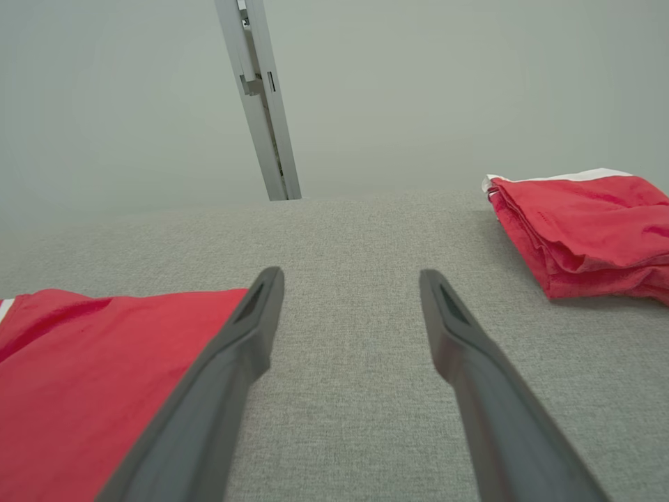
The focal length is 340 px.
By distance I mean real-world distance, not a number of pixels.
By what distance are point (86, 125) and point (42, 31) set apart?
179 mm

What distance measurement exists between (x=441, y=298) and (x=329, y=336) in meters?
0.158

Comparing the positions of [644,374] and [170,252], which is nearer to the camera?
[644,374]

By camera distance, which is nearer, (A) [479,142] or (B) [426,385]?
(B) [426,385]

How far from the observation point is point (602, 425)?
17.2cm

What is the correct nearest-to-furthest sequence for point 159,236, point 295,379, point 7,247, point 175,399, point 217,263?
1. point 175,399
2. point 295,379
3. point 217,263
4. point 159,236
5. point 7,247

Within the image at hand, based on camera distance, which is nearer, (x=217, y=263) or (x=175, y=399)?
(x=175, y=399)

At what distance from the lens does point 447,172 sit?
72.6 centimetres

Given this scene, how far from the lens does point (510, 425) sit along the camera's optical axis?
6.1 cm

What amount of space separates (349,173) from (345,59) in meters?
0.217

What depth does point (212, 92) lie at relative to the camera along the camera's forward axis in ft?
2.204

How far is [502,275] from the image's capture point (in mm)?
269

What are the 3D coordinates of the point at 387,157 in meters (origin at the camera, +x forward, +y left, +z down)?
(0.718, -0.112, -0.195)

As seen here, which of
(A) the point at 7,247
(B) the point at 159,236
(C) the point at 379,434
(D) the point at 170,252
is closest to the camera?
(C) the point at 379,434

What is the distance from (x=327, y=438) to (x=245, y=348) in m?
0.133

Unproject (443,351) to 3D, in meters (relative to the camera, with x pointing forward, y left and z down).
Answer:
(0.084, -0.027, 0.024)

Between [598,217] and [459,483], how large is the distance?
0.205m

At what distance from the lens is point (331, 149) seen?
0.719 m

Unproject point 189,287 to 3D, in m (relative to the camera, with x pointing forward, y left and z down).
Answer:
(0.306, 0.128, 0.032)

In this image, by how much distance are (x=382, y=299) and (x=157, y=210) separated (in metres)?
0.730

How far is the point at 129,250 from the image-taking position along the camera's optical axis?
0.385 m

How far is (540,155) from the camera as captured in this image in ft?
2.266

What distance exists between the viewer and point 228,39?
0.623 metres
